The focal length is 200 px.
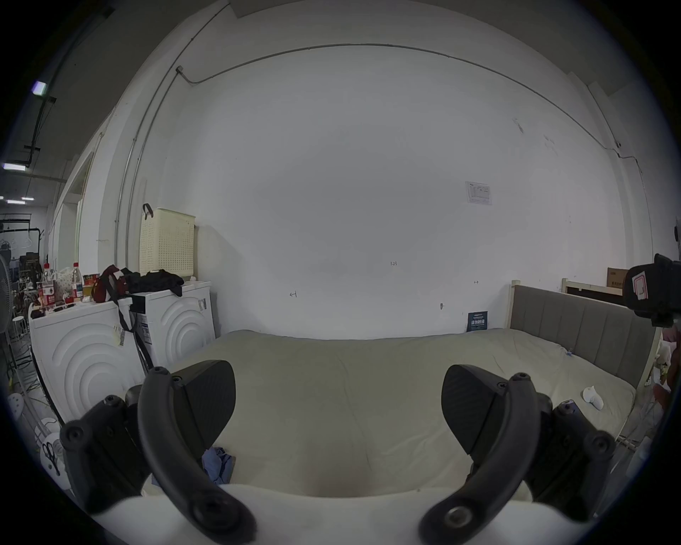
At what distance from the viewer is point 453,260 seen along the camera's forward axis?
3.935ft

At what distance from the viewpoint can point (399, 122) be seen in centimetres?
117.3

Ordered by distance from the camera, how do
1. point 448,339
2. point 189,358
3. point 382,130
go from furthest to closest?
point 382,130 → point 448,339 → point 189,358

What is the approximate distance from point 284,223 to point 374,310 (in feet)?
2.625

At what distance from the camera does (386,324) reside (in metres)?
1.242

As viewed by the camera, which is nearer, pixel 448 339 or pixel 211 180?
pixel 448 339

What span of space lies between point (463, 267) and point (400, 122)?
1.133m

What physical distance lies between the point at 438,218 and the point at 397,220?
0.291m

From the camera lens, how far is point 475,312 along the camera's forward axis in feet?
3.943

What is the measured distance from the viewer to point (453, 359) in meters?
0.826

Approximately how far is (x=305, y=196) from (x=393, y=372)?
1133 millimetres

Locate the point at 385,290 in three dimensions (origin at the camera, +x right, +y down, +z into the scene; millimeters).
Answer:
(274, 106, 1235)

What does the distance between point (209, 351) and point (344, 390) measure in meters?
0.738

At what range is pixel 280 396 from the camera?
602 millimetres

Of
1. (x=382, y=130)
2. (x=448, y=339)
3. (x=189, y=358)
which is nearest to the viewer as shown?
(x=189, y=358)

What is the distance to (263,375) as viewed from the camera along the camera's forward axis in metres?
0.726

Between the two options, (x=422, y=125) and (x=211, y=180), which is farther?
(x=211, y=180)

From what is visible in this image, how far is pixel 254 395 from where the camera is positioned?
58.9 cm

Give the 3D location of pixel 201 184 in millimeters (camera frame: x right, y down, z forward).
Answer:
(-1135, -723, 1280)

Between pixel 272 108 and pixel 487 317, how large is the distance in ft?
7.648

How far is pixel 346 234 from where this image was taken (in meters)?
1.236

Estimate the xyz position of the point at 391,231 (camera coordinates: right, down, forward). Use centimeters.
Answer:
(31.7, -26.5, 121.8)
